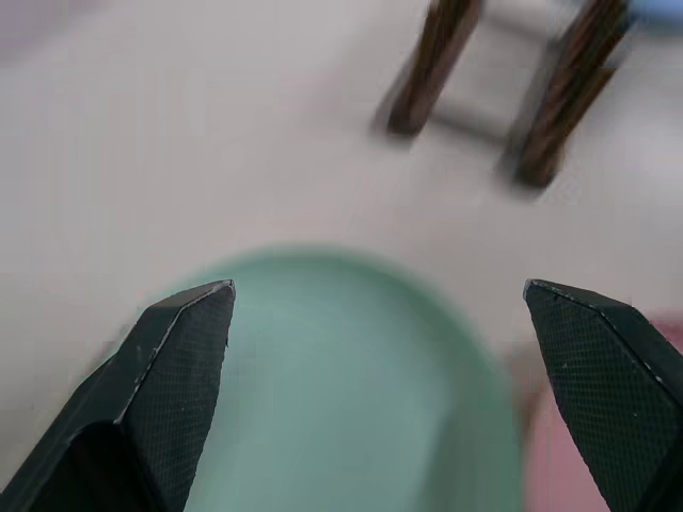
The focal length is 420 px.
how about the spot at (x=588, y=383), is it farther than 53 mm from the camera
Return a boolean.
True

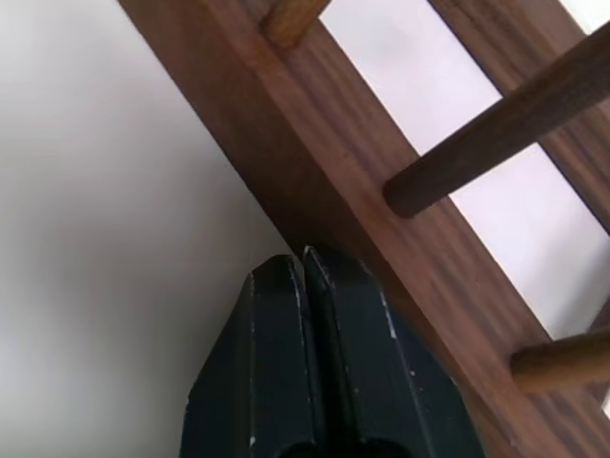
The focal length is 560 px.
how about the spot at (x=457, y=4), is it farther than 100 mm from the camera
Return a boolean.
True

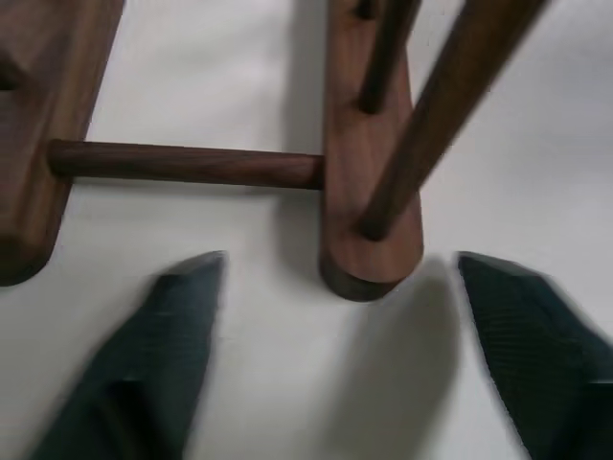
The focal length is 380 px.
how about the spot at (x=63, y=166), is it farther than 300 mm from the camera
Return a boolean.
False

